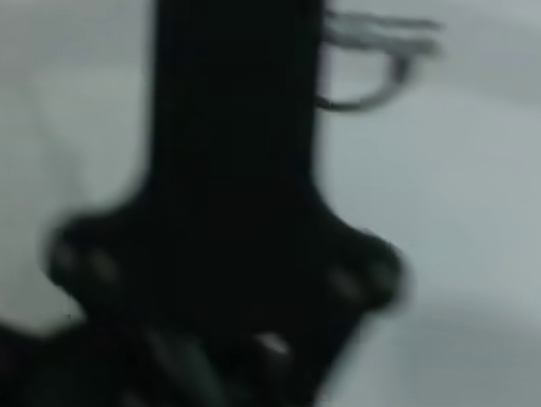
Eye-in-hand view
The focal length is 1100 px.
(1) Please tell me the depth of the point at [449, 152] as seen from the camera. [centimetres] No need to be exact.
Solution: 49 centimetres or so.
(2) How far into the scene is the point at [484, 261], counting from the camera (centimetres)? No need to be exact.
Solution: About 44 centimetres from the camera.
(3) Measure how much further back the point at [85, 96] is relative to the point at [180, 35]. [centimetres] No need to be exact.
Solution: Looks like 20 centimetres.
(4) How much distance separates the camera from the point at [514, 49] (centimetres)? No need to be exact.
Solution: About 58 centimetres.
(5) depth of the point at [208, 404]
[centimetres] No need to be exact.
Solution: About 27 centimetres from the camera.
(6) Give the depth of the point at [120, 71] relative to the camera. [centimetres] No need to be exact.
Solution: 47 centimetres or so.
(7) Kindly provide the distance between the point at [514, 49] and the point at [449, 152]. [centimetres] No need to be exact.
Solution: My estimate is 11 centimetres.
